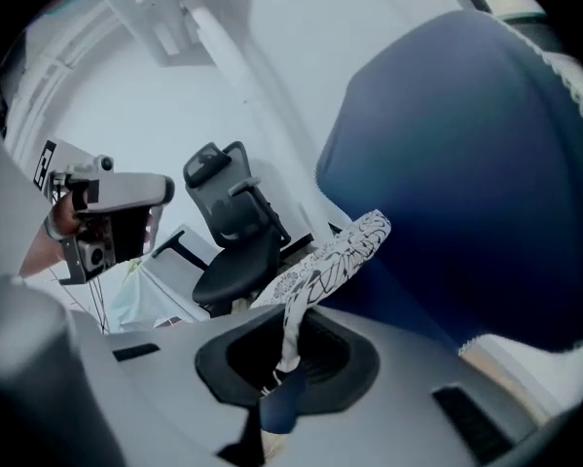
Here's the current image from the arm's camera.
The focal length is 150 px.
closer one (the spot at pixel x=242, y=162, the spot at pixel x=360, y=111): The spot at pixel x=360, y=111
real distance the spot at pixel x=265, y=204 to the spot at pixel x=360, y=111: 505 mm
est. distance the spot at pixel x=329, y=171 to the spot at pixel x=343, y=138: 85 mm
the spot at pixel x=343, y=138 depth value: 263 mm
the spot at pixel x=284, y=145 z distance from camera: 576 mm
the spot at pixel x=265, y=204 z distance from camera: 637 mm
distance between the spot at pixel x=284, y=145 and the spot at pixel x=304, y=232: 879 mm
